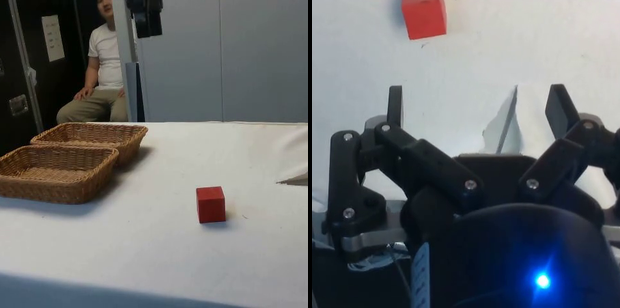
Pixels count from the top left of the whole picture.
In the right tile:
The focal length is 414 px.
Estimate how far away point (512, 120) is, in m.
0.68
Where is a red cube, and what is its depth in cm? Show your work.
Pixel: (424, 10)
Edge pixels: (403, 14), (444, 6)
Size in pixels = √((444 - 403)² + (14 - 6)²) = 42 px
True size ≈ 5.2 cm
Depth = focal length × true size / size in pixels = 414 × 5.2 / 42 = 51.3 cm
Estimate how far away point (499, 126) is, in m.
0.70
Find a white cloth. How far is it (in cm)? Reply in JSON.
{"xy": [561, 42], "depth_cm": 58.7}
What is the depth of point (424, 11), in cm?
51.1
